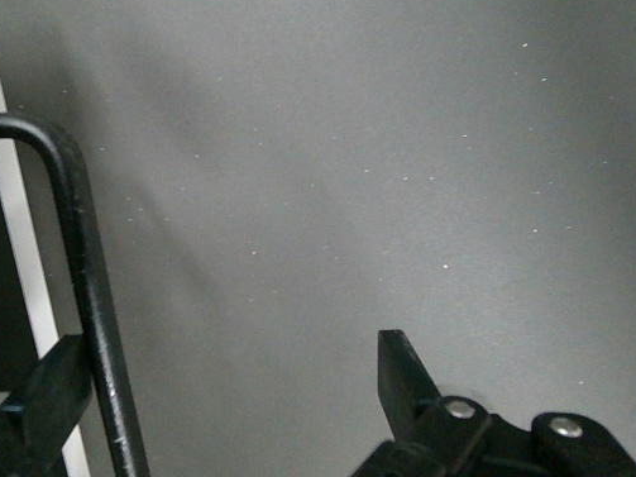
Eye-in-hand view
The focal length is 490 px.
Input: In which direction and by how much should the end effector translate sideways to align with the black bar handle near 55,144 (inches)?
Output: 2 inches left.
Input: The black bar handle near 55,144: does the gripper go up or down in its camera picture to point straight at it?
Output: Up.
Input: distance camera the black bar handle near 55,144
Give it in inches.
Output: 5 inches.
